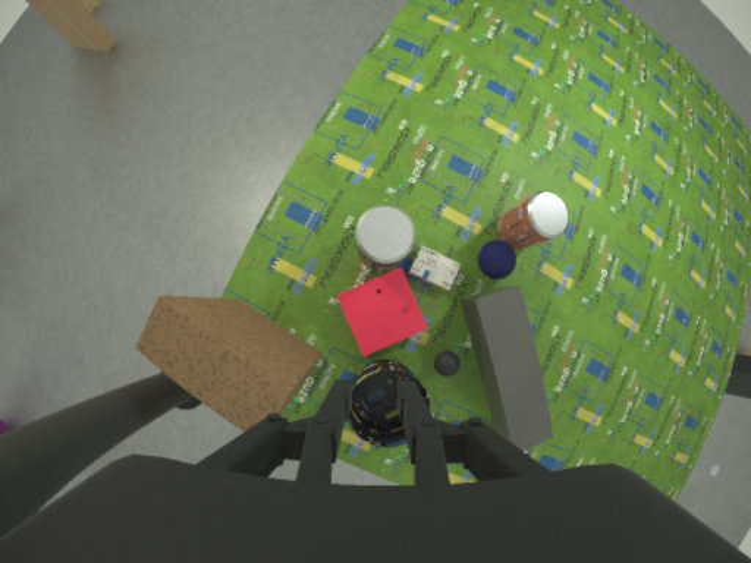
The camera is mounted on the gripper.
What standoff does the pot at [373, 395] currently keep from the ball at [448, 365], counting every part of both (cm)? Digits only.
3.1
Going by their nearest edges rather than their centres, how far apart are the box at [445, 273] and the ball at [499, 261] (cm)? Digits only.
2.6
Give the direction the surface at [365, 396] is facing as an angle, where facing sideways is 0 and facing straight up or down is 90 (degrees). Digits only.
90
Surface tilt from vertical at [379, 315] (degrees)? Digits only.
90
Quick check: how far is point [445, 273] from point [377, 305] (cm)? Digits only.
11.3
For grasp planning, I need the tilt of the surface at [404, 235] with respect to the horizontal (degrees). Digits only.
1
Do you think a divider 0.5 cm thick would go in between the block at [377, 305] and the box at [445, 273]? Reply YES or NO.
YES
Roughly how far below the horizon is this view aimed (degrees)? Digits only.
86
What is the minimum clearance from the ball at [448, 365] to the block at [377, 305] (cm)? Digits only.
4.4
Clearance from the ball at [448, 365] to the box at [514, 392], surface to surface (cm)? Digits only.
3.1
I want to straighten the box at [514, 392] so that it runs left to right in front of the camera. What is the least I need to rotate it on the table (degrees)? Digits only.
73
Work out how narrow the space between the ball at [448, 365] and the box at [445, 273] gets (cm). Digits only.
9.0
